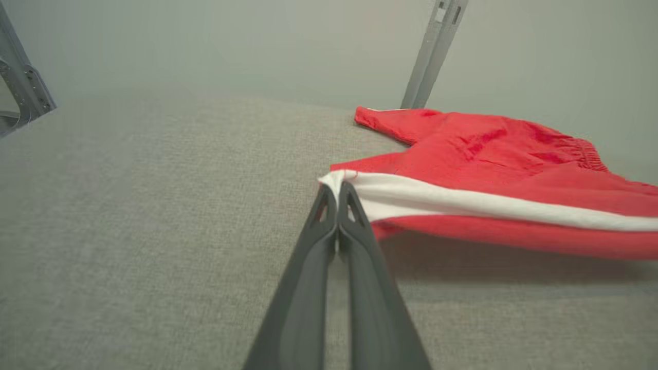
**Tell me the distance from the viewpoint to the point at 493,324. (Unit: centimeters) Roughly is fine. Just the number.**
14

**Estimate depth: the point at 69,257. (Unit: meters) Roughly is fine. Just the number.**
0.13

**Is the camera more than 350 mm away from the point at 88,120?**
No

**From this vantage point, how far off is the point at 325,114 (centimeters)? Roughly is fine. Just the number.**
30

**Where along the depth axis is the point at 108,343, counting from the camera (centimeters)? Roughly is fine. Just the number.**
11

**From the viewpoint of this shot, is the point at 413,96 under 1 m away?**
Yes

